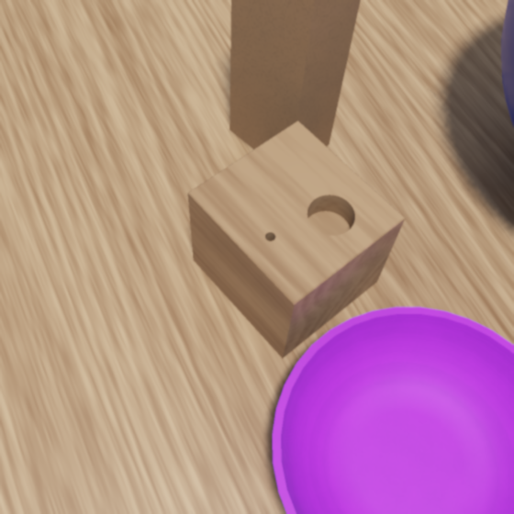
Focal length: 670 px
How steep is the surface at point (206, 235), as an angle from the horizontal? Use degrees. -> 90 degrees.
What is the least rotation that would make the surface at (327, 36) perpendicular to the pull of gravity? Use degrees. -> 90 degrees.
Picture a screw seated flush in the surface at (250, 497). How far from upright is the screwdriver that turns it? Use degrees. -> 0 degrees.
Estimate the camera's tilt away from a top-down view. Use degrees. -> 29 degrees.
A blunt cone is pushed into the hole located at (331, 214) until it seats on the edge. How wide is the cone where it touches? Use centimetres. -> 2 cm.
